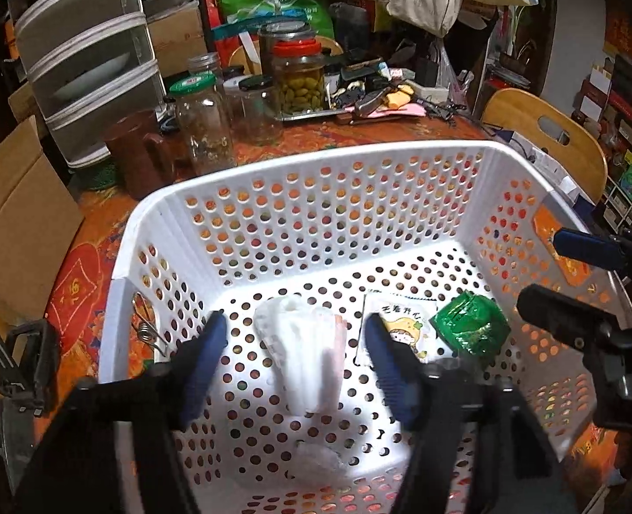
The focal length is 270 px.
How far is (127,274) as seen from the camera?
0.372 feet

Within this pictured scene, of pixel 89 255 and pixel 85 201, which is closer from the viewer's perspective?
pixel 89 255

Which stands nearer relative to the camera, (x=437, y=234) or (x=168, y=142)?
(x=437, y=234)

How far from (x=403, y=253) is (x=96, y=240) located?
40.0 centimetres

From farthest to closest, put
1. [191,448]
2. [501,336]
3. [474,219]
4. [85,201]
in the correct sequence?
1. [85,201]
2. [474,219]
3. [501,336]
4. [191,448]

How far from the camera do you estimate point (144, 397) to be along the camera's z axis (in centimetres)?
5.9

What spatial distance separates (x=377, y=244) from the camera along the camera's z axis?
0.793ft

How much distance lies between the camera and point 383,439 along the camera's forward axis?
16.0 centimetres

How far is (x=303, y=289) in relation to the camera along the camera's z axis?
0.773ft

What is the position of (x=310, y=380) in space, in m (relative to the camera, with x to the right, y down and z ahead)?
(-0.003, 0.085, 0.171)

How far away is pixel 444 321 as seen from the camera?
205 millimetres

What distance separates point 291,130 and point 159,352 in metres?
0.411

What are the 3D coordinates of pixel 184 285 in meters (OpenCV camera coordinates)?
(-0.098, 0.022, 0.185)

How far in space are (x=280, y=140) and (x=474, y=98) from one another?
2.123 meters

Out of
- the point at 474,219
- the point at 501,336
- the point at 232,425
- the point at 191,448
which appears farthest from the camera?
the point at 474,219

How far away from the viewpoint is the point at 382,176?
0.193 m

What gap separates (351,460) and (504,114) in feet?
2.625

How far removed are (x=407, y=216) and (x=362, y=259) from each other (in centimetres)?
5.8

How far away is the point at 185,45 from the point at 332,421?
0.902 m

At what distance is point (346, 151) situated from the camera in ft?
0.553

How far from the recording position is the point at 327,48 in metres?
0.493

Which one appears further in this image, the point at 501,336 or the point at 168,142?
the point at 168,142

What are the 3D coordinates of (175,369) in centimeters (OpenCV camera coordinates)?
(-4.6, 3.8, 7.5)
